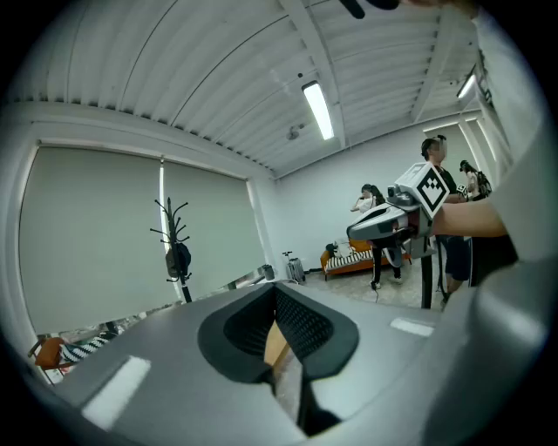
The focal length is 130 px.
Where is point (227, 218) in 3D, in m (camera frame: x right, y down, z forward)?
(-0.795, -0.045, 2.073)

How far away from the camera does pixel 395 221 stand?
15.7 cm

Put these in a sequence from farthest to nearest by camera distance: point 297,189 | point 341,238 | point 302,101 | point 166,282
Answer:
1. point 297,189
2. point 341,238
3. point 302,101
4. point 166,282

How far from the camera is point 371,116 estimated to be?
1.785 m

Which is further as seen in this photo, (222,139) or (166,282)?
(222,139)

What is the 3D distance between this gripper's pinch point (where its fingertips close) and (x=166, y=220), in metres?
1.734

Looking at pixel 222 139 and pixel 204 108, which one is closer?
pixel 204 108

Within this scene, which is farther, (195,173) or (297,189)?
(297,189)

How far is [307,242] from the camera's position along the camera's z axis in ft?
10.425

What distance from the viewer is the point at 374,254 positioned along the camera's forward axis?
1.469 m

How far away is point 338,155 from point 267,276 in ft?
10.117

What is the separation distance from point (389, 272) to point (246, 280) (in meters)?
2.538

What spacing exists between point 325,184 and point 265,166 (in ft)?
4.914

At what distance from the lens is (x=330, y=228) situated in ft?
9.533

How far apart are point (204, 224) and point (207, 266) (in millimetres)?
585

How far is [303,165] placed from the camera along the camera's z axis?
3.014 m

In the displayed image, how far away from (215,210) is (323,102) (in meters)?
2.046

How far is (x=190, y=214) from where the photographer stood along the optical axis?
5.108 ft

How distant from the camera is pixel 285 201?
3.421 m

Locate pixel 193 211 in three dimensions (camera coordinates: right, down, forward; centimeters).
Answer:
(-111.1, -13.1, 159.9)

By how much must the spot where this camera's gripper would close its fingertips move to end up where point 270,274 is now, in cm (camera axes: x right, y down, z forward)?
(-10.4, 96.1, 225.0)

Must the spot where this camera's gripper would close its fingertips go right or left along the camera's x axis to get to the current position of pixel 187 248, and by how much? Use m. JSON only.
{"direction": "left", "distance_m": 0.762}

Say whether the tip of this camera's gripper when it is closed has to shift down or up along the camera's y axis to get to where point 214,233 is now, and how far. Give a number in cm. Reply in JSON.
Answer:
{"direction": "down", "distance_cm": 13.5}

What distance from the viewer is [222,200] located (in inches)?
82.04

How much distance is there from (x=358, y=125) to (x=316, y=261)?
319.4cm

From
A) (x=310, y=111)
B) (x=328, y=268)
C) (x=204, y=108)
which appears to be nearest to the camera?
(x=204, y=108)

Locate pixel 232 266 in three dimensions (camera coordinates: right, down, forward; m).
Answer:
(-0.665, 0.694, 1.901)
